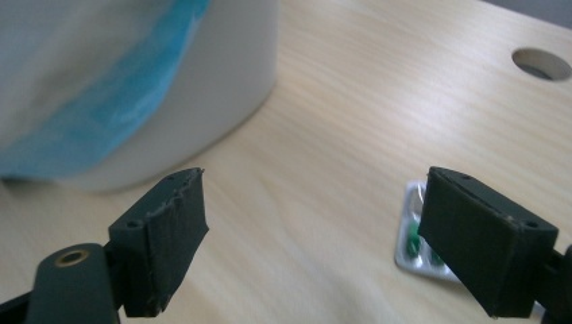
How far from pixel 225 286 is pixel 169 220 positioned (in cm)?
9.3

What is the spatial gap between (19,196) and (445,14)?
1.299 feet

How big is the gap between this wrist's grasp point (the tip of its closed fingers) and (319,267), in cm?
6.6

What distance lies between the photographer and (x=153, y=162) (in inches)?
7.20

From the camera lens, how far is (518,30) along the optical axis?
29.4 cm

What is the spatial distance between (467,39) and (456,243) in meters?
0.279

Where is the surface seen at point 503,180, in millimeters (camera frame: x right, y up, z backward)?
(143, -12, -190)

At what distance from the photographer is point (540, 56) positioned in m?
0.277

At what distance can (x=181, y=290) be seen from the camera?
0.147 m

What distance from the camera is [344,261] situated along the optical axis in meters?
0.157

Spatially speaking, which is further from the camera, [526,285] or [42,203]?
[42,203]

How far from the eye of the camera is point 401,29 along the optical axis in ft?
0.945

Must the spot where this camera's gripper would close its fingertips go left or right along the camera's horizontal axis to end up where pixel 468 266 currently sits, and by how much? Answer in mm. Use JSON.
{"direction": "right", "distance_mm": 39}

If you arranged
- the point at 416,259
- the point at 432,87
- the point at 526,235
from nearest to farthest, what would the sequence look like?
1. the point at 526,235
2. the point at 416,259
3. the point at 432,87

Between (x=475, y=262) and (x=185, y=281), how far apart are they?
130 millimetres

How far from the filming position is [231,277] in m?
0.151

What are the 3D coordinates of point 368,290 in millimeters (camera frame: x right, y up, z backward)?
(43, -66, -150)

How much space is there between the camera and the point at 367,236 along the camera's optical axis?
0.543ft

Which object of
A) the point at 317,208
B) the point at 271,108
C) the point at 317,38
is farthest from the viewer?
the point at 317,38

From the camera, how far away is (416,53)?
0.875 feet

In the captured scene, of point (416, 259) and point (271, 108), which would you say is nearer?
point (416, 259)

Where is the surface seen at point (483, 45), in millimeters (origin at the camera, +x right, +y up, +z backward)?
(189, 111, -278)

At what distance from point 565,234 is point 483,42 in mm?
194

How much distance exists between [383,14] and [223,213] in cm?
26.5

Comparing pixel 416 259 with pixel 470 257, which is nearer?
pixel 470 257

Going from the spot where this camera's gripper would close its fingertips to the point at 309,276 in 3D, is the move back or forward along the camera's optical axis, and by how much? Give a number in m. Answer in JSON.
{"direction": "forward", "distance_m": 0.040}

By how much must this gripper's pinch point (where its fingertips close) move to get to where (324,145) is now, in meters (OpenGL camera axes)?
(0.018, 0.018, -0.090)
